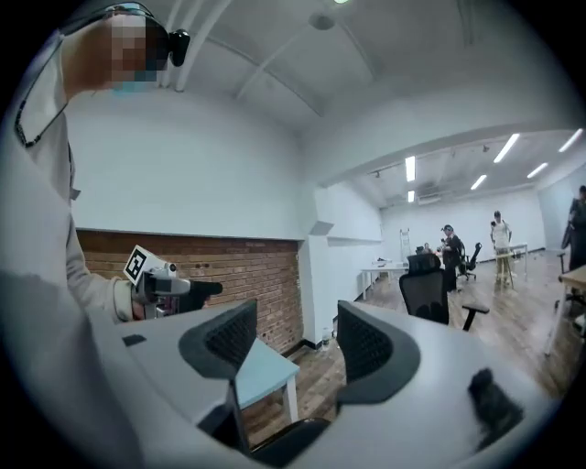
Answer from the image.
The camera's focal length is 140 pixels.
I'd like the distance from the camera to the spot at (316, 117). That's 1.72 metres.
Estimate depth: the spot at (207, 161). Looks like 1.00 metres.
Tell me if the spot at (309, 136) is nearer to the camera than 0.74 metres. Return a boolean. false
